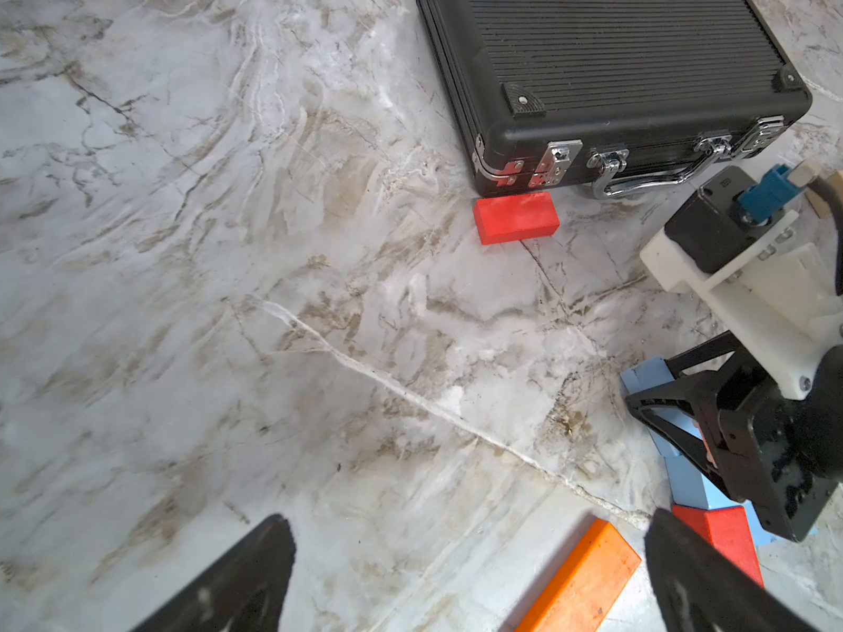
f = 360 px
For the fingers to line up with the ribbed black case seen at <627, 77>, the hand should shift 4.6 in to the right.
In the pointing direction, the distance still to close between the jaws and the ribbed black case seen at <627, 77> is 9.9 in.
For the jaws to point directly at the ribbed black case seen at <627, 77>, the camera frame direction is up.
